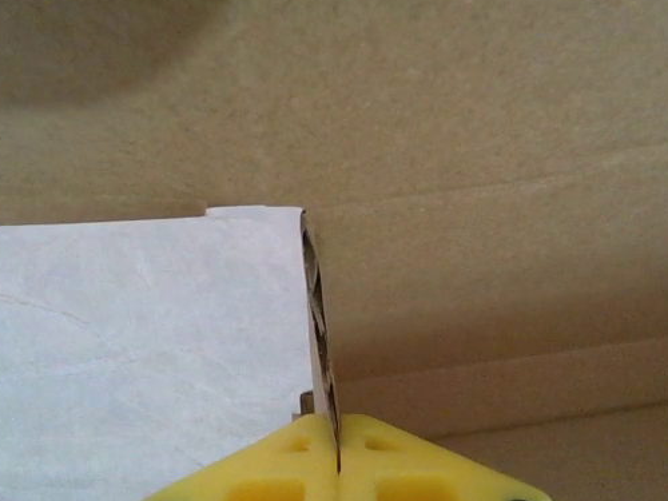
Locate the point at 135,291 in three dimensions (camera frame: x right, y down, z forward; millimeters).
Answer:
(-115, 24, 305)

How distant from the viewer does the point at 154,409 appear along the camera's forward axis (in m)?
0.258

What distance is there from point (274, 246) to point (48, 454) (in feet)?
0.536

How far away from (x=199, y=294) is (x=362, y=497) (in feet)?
0.835

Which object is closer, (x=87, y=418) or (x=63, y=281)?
(x=87, y=418)

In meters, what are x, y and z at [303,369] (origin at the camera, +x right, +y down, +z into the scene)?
(-0.016, 0.062, 0.275)

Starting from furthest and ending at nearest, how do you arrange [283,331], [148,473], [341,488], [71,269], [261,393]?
[71,269] > [283,331] > [261,393] > [148,473] > [341,488]

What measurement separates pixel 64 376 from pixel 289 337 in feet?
0.383

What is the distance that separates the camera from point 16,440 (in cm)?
24.5

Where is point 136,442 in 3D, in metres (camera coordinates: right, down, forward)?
(-0.093, 0.091, 0.247)

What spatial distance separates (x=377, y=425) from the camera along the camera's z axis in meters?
0.086

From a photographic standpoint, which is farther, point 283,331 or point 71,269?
point 71,269

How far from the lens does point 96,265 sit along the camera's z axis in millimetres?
317

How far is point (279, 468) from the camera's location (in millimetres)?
72

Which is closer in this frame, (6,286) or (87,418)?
(87,418)

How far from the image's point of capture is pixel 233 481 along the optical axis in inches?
2.72

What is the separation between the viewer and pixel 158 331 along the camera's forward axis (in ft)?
0.943

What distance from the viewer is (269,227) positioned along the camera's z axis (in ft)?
1.126

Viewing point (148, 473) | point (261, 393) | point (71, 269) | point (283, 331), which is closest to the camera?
point (148, 473)

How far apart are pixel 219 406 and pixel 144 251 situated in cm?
11.8

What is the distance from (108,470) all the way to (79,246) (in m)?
0.148

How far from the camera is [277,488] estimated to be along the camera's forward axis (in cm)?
7.1

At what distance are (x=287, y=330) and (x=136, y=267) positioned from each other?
0.338 feet
